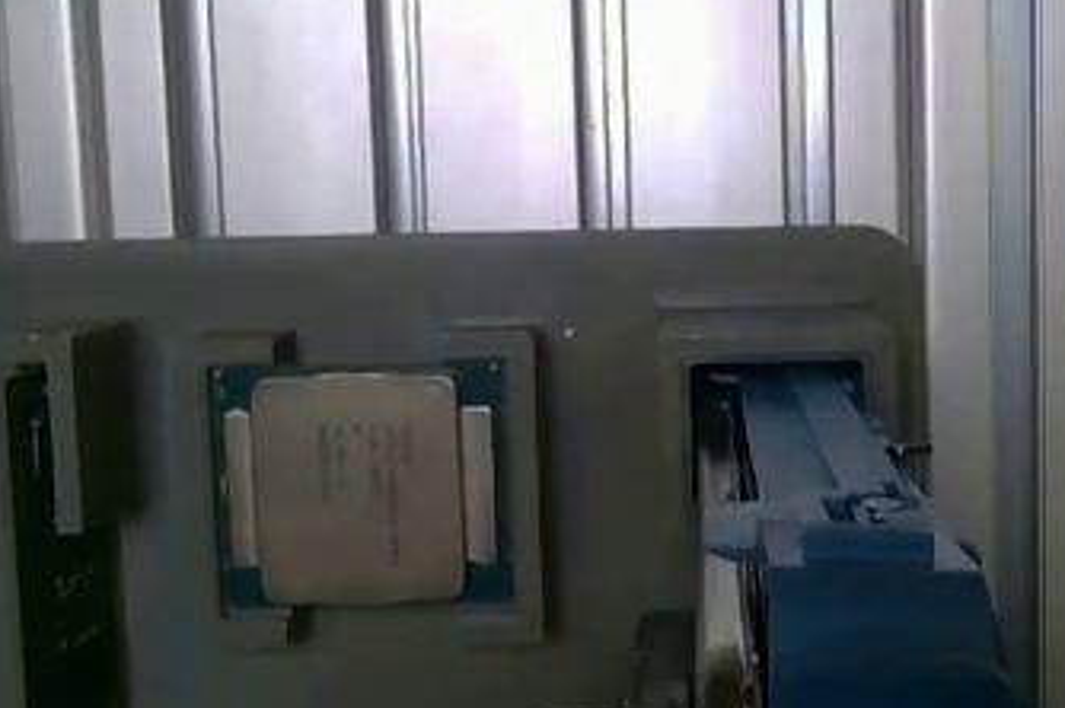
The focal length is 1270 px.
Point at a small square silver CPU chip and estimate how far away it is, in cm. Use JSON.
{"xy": [355, 448], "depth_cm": 22.4}
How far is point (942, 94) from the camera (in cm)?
24.2
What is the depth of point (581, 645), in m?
0.241
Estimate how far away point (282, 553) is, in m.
0.226
